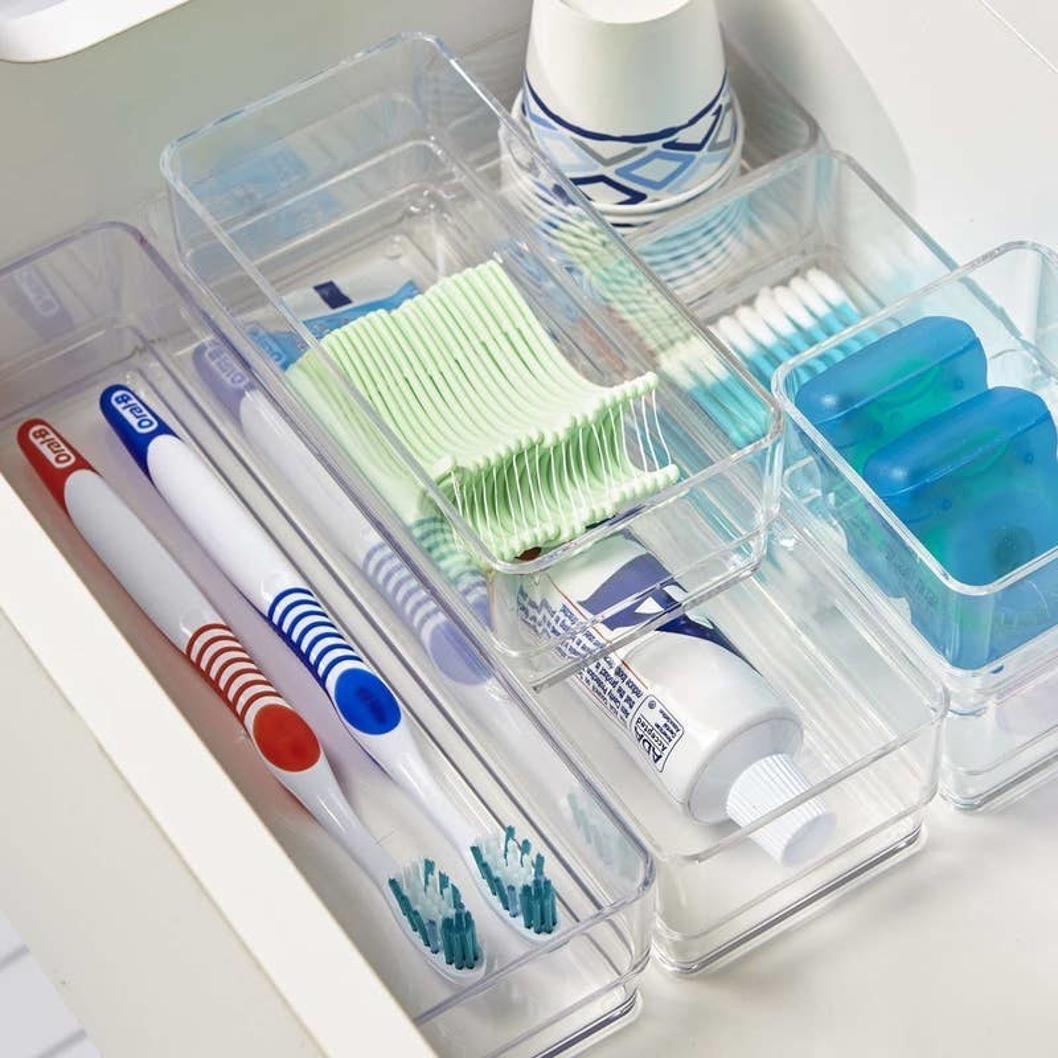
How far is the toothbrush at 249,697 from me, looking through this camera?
Looks like 773 millimeters.
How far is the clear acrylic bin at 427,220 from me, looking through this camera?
Looks like 887 millimeters.
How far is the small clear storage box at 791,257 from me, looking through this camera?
Looks like 869 millimeters.
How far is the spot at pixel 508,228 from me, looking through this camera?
Looks like 862 millimeters.
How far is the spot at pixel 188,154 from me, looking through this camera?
Looks like 848 millimeters.
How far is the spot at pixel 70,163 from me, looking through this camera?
Looks like 846 millimeters.
